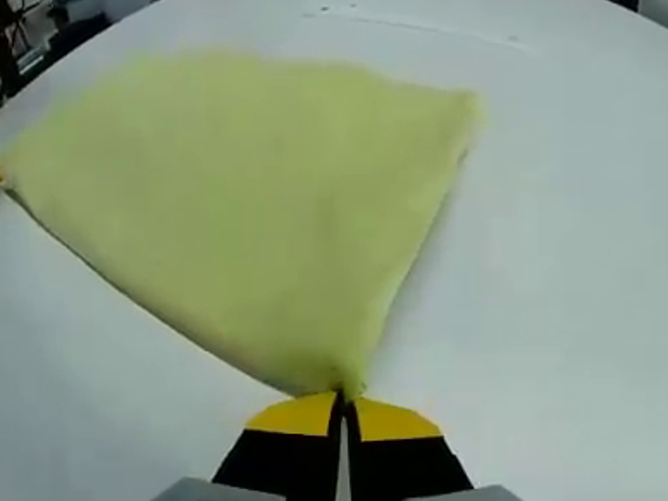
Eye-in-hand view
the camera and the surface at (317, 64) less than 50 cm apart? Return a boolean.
True
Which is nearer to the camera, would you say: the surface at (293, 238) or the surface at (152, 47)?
Looks like the surface at (293, 238).
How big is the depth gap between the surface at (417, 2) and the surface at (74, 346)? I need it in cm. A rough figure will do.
By about 24 cm.
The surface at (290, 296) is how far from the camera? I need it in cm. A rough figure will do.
The depth is 14 cm.
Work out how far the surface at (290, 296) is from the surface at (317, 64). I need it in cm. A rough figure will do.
Best guess: 21 cm.
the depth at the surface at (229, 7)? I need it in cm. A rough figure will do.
About 44 cm from the camera.
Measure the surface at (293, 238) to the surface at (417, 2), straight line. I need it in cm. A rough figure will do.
My estimate is 41 cm.
